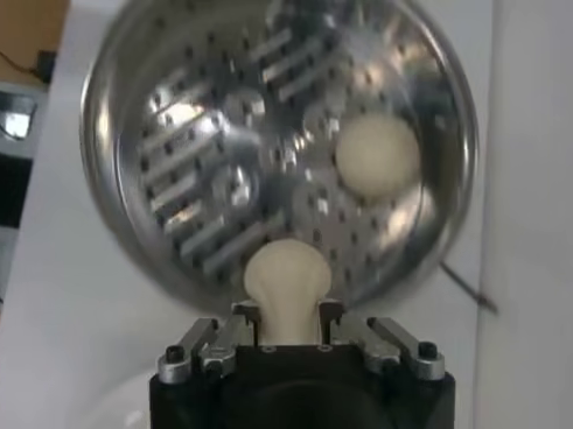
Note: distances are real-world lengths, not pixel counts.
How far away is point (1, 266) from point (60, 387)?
65.1 centimetres

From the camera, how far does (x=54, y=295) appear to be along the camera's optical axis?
43.9 centimetres

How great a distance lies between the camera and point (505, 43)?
1.878 ft

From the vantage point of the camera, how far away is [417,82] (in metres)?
0.342

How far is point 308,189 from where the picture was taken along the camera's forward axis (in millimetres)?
350

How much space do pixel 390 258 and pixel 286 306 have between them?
0.483 feet

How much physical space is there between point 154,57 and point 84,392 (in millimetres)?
375

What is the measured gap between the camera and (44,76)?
115.2 cm

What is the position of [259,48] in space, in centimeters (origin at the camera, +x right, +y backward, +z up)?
(-2.5, -35.9, 15.5)

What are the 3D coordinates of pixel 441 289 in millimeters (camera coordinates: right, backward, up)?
(204, -513, -99)

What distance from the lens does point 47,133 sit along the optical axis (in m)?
0.466

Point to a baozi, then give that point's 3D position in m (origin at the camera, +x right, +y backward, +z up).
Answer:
(375, 154), at (0.076, -0.336, 0.052)

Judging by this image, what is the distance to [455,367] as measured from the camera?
0.501 m

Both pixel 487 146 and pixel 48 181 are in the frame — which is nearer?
pixel 48 181

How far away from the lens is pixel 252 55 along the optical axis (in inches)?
14.11

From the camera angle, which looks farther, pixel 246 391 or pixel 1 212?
pixel 1 212

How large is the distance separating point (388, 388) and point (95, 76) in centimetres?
26.7

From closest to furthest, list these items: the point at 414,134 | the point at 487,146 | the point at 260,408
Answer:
the point at 260,408 → the point at 414,134 → the point at 487,146
